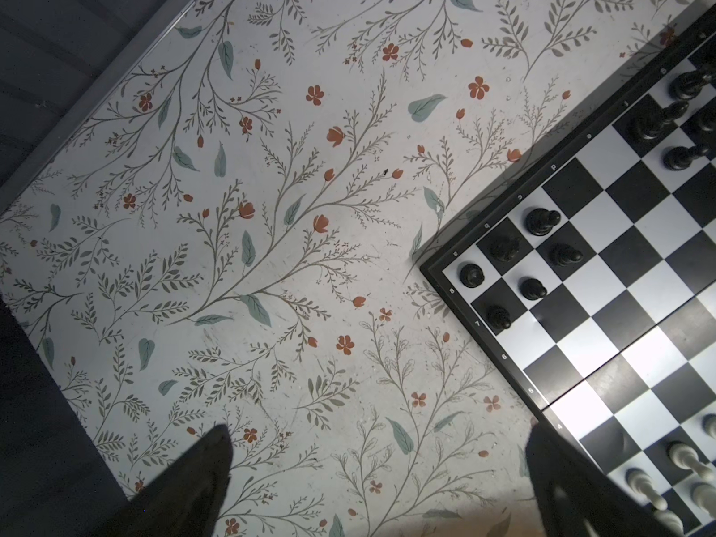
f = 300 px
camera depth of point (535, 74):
9.2 inches
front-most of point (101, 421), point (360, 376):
point (360, 376)
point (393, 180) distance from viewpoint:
10.3 inches
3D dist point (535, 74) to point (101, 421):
20.4 inches
